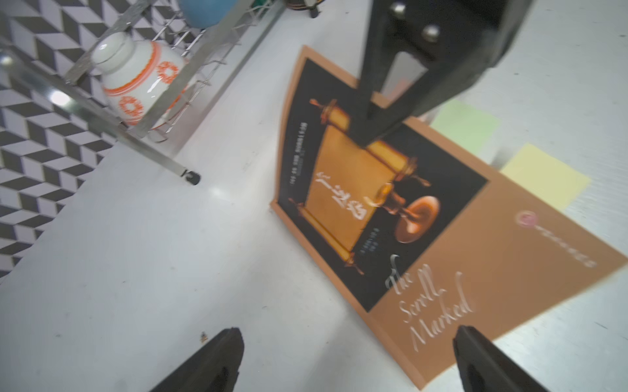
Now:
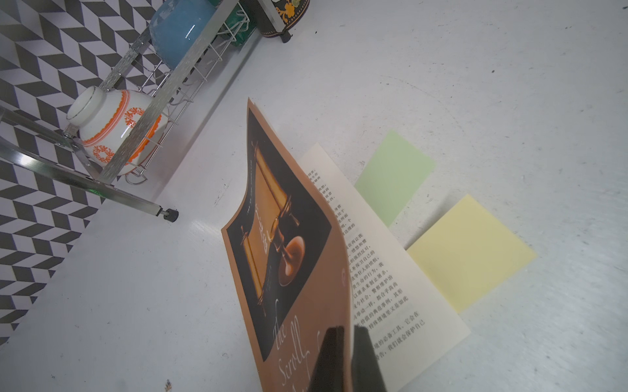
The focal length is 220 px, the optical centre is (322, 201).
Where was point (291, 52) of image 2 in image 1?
[323, 28]
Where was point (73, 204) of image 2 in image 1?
[67, 159]
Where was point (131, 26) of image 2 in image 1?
out of view
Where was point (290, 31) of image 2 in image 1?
[319, 7]
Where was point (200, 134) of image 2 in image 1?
[221, 100]
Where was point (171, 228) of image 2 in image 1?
[192, 191]
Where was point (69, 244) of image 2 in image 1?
[58, 204]
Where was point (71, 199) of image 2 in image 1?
[64, 154]
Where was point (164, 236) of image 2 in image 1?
[185, 198]
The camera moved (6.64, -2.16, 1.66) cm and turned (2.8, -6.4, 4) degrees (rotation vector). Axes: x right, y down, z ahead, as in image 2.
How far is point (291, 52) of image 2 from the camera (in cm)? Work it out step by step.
In image 1: (323, 28)
Lens distortion: small, but non-square pixels can throw off triangulation
Depth by eye ≈ 32.6 cm
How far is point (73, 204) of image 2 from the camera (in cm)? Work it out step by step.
In image 1: (67, 159)
Lens distortion: small
Without the rotation = (67, 159) rotated by (-2.8, 6.4, -4) degrees = (118, 189)
Parallax in x = 118 - 73 = 45 px
Pixels from centre = 118 - 322 = -204 px
Depth = (focal length * move right - pixels from centre * move ahead) / parallax = (220 * 6.64 - (-204) * 1.66) / 45 = (1460.8 - (-338.64)) / 45 = 1799.44 / 45 = 40.0 cm
